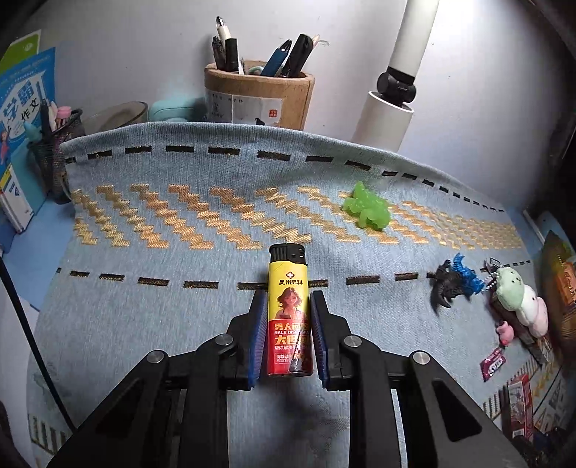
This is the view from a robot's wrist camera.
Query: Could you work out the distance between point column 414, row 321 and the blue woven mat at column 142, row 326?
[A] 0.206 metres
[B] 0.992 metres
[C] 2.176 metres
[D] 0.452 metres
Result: A
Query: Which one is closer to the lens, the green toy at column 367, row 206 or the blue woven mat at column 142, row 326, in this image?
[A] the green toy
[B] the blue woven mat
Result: B
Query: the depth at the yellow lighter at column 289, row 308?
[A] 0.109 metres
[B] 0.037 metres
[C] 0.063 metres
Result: A
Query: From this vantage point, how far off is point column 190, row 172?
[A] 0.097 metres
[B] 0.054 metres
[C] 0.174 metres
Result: C
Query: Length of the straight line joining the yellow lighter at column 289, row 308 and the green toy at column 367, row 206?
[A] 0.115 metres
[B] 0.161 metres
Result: A
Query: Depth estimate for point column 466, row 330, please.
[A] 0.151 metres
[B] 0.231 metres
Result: A
